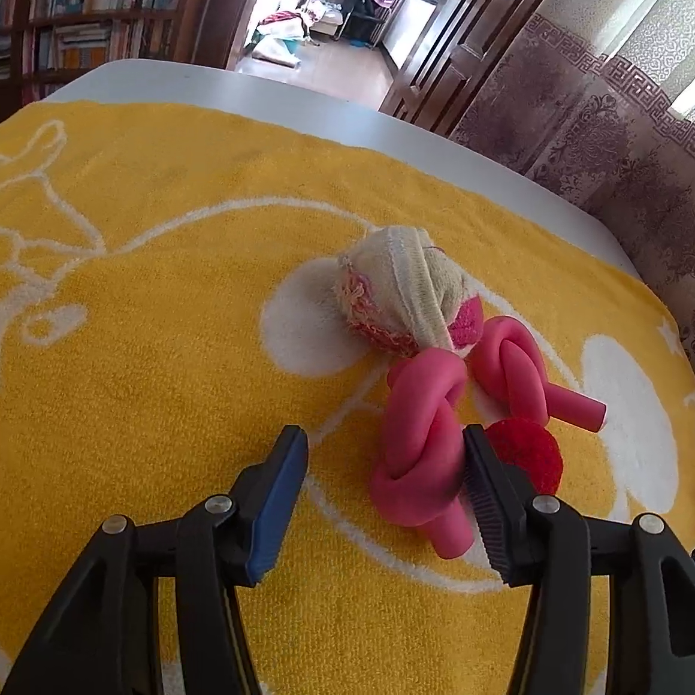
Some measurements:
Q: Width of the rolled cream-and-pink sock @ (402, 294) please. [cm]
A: Best guess: 6.4 cm.
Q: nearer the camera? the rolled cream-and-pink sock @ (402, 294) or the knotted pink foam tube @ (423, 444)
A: The knotted pink foam tube sits closer.
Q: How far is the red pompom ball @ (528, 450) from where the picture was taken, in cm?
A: Looks like 12.8 cm.
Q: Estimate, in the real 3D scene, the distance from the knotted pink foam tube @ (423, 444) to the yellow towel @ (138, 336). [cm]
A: My estimate is 11.3 cm.
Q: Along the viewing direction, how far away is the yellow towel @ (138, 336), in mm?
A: That's 121 mm.
